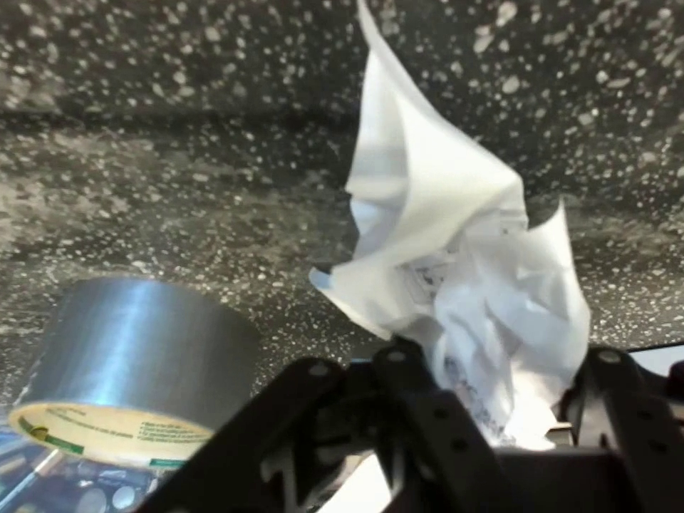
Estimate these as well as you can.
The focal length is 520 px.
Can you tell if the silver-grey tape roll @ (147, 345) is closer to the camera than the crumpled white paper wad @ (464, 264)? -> no
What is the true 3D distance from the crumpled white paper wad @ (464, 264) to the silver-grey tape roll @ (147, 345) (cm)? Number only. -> 11.6
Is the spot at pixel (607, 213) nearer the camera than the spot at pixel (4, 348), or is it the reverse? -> spot at pixel (607, 213)
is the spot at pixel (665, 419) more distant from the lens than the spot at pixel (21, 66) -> no
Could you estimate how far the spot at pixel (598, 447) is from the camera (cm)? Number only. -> 9.8
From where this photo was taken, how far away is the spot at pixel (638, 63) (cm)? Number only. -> 10.6
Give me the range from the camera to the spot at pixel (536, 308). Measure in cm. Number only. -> 12.5
